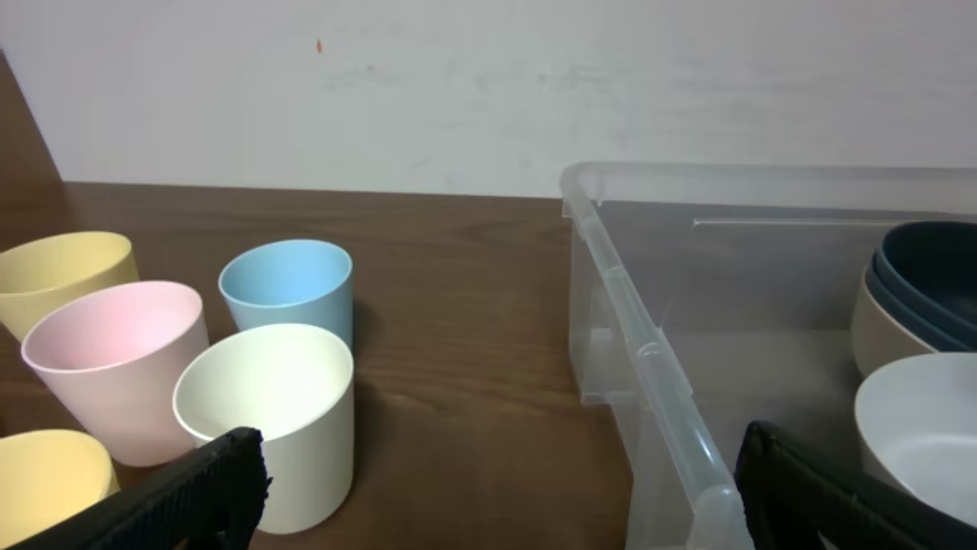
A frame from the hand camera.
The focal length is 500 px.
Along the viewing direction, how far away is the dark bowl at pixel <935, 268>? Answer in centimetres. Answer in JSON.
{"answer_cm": 34.8}
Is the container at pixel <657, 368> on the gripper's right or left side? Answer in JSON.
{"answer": "right"}
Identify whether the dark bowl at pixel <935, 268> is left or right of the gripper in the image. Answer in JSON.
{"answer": "right"}
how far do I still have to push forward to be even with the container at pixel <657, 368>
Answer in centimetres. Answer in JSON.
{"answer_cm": 6.4}
